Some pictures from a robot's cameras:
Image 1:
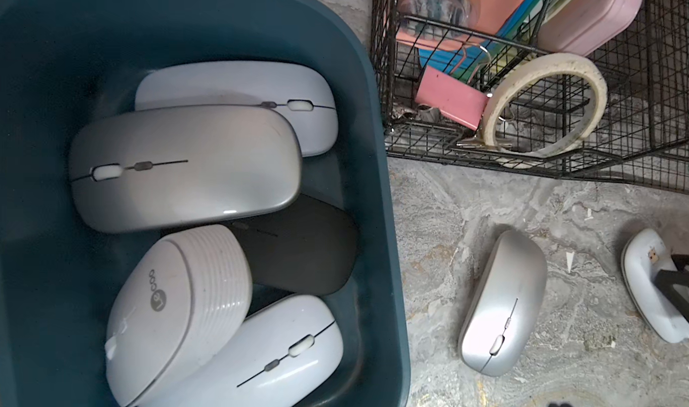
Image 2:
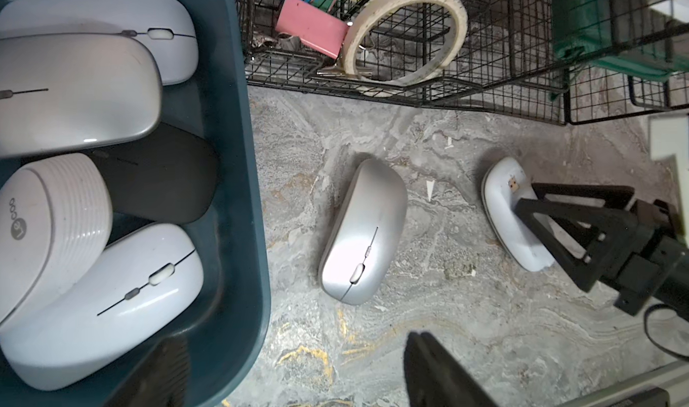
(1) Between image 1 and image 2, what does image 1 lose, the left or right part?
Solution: right
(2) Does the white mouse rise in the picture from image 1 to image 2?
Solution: yes
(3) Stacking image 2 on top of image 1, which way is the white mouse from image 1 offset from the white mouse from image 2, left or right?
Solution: right
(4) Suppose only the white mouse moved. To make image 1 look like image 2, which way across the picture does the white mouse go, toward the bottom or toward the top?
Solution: toward the top
